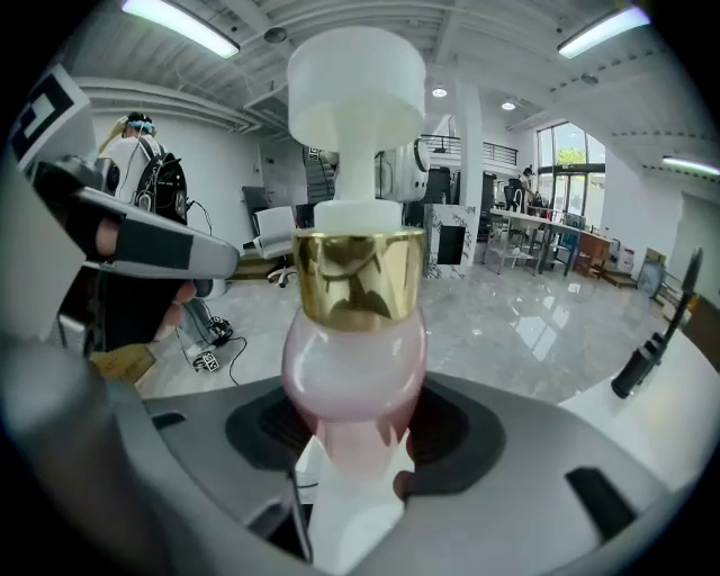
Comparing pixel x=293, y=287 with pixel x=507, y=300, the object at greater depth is pixel x=293, y=287.
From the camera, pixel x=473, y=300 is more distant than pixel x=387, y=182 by 0.68 m.
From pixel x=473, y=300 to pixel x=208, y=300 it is 3.03 m.
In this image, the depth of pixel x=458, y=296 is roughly 1.53 m.
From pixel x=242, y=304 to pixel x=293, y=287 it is 0.60 m.
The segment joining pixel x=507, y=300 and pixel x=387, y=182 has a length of 1.58 m.
